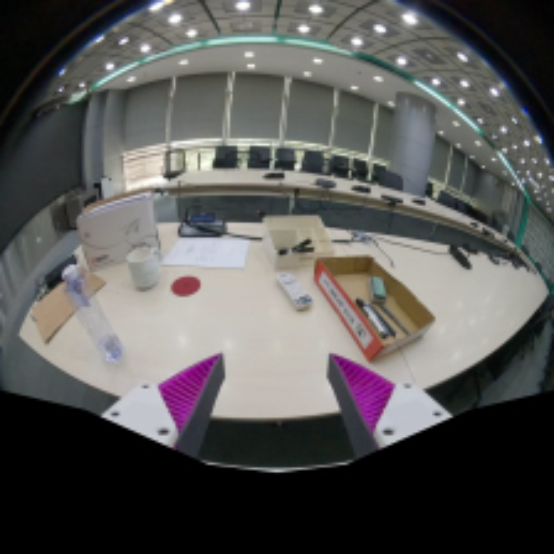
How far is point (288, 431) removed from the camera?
103.5cm

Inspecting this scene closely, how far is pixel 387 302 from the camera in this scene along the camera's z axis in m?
0.61

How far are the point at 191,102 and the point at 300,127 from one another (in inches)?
111.01

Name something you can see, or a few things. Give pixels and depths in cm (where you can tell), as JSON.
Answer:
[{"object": "clear plastic bottle", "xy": [97, 317]}, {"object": "small red disc", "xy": [186, 288], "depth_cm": 58.7}, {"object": "worktop", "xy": [273, 347], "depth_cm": 46.0}, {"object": "open cardboard box", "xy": [377, 302], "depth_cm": 60.1}, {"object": "white cup-like container", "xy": [147, 270], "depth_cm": 53.4}, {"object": "pale box-shaped appliance", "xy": [115, 231], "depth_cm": 57.5}]

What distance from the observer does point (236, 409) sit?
332 mm

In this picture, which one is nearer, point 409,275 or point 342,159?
point 409,275

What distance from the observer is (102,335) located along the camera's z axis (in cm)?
31.1

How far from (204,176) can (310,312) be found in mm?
2121

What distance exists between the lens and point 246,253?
770 mm

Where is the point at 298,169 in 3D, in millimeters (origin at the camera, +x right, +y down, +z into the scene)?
(493, -2667, 4944)

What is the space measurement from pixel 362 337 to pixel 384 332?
80mm

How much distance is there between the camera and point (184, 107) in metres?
3.49

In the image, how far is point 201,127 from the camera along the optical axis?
395.8 centimetres

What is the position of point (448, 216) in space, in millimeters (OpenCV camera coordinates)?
(2310, -806, 2137)

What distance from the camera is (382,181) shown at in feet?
10.78

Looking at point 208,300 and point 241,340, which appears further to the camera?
point 208,300

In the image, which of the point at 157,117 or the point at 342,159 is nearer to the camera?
the point at 157,117

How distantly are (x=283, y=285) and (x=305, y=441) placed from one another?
102.6 cm
